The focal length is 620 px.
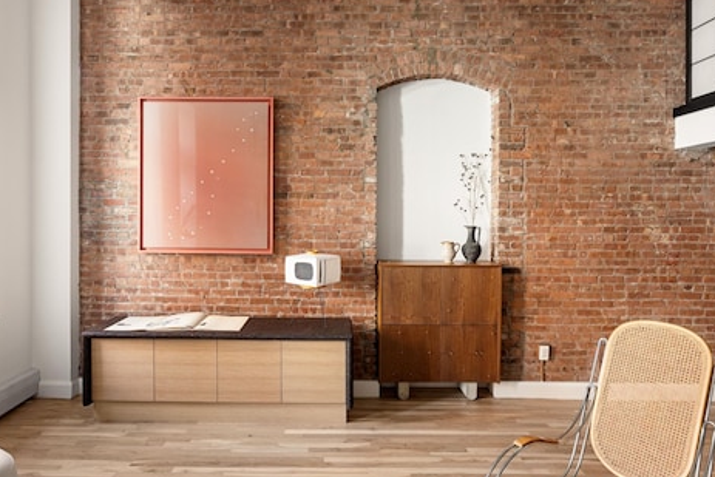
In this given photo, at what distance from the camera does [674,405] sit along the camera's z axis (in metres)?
2.77

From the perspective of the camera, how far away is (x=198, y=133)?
17.4 feet

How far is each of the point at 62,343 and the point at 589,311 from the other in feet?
15.1

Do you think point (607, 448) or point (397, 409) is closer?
point (607, 448)

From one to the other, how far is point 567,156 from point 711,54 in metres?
1.36

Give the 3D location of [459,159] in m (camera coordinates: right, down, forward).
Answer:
(0.93, -0.72, 5.62)

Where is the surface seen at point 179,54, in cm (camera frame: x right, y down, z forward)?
(-156, -162, 532)

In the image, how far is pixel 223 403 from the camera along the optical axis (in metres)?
4.81

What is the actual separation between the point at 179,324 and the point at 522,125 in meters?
3.36

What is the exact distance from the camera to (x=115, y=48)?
5324mm

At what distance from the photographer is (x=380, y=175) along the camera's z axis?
5612 millimetres

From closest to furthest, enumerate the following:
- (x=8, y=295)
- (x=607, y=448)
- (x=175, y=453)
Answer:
(x=607, y=448), (x=175, y=453), (x=8, y=295)

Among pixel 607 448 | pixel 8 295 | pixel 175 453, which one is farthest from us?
pixel 8 295

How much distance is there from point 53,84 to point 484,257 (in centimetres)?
409

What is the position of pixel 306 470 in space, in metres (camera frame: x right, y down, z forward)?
(-0.33, 1.47, 4.00)

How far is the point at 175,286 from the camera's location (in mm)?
5449

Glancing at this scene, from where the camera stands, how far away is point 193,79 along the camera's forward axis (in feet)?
17.5

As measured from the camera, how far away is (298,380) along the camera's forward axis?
4.79 meters

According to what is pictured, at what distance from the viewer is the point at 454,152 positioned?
5.62 m

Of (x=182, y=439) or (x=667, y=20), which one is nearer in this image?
(x=182, y=439)

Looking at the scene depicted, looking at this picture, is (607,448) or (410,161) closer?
(607,448)

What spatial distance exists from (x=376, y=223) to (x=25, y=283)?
3063 mm

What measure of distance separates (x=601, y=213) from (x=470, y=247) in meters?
1.20
